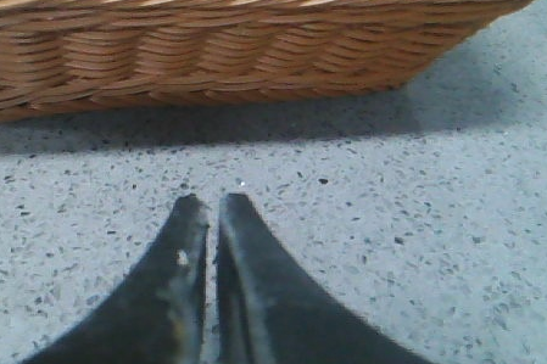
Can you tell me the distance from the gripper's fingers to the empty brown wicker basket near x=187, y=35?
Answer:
75 mm.
